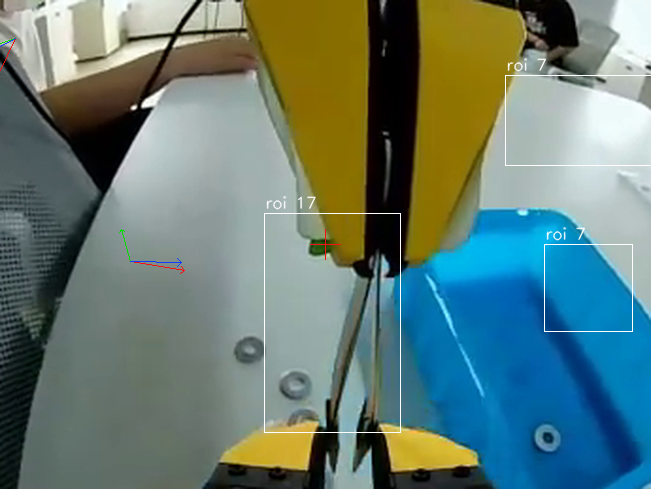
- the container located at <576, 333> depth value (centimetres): 20
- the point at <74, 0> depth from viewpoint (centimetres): 278
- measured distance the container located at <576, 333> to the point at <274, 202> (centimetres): 23
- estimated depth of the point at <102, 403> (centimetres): 16
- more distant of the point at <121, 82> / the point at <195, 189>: point at <121, 82>
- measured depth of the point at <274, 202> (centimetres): 30
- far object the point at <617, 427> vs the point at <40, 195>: point at <40, 195>
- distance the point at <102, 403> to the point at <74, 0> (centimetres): 429
